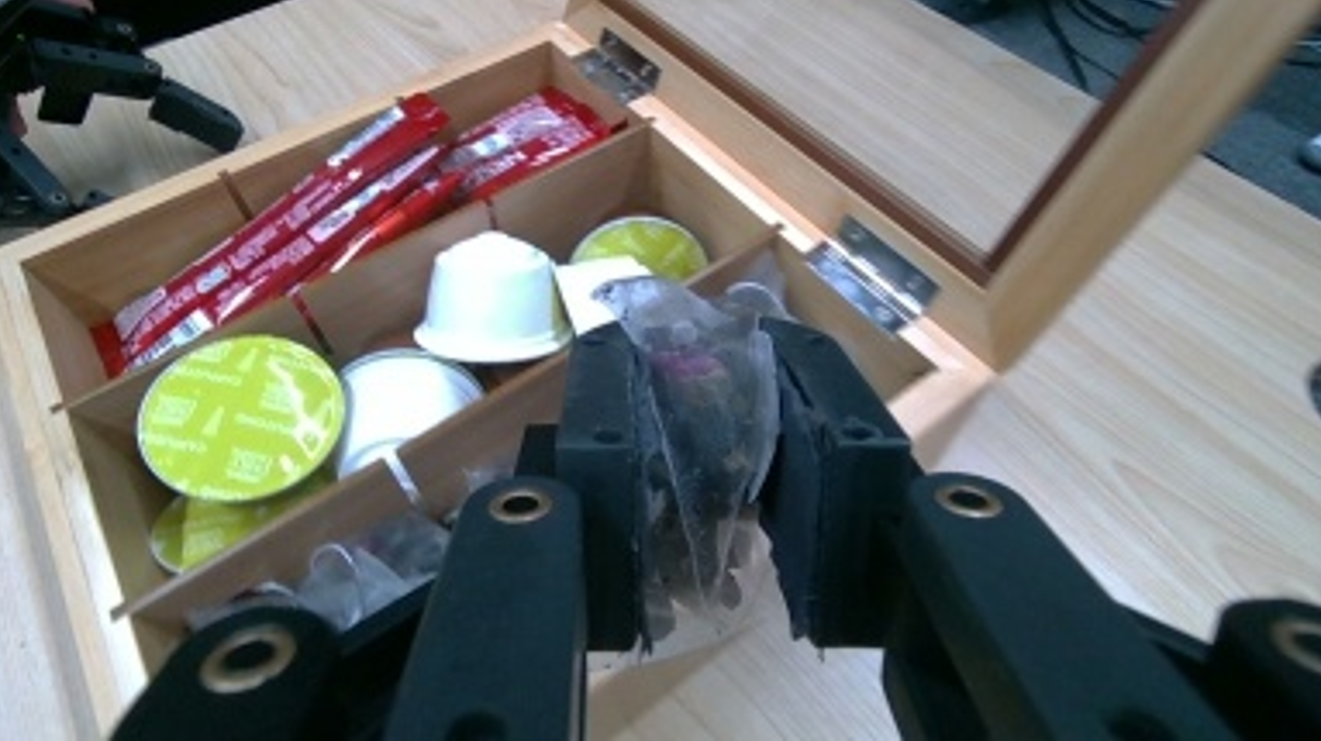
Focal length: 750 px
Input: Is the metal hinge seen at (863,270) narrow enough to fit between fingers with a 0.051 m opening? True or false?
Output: true
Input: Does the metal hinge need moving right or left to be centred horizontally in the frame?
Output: left
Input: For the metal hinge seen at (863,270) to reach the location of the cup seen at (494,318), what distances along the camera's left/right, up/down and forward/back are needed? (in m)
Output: 0.115 m to the left, then 0.015 m down, then 0.001 m forward
